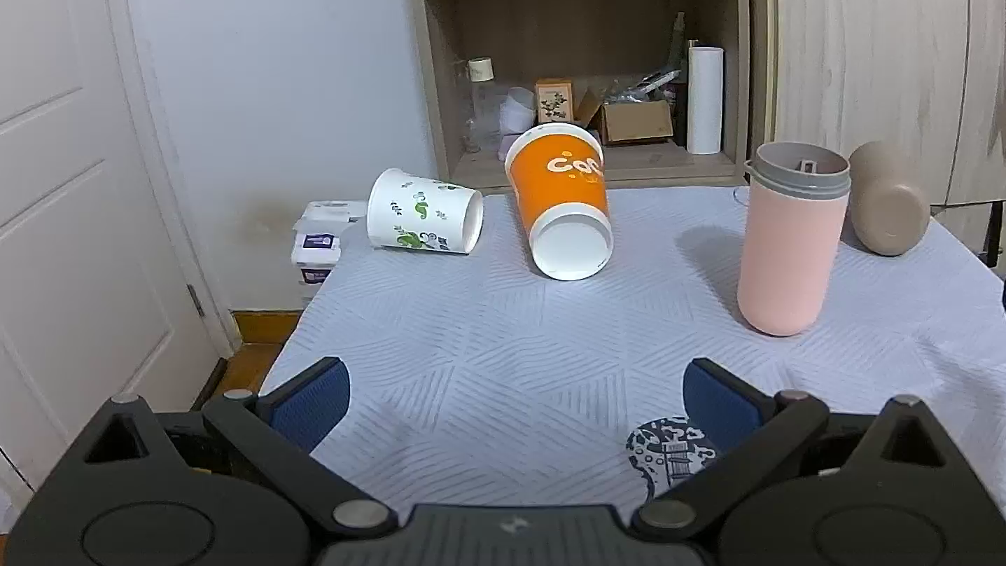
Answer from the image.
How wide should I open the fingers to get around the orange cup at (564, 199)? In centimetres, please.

To fit around the orange cup at (564, 199), the fingers should spread 6.8 cm.

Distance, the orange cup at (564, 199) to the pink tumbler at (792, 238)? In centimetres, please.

The Euclidean distance from the orange cup at (564, 199) to the pink tumbler at (792, 238) measures 16.1 cm.

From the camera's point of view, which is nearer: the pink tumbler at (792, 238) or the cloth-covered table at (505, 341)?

Between the pink tumbler at (792, 238) and the cloth-covered table at (505, 341), the one closer to the camera is the pink tumbler.

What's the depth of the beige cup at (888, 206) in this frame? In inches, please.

Along the camera's viewing axis, the beige cup at (888, 206) is 13.4 in out.

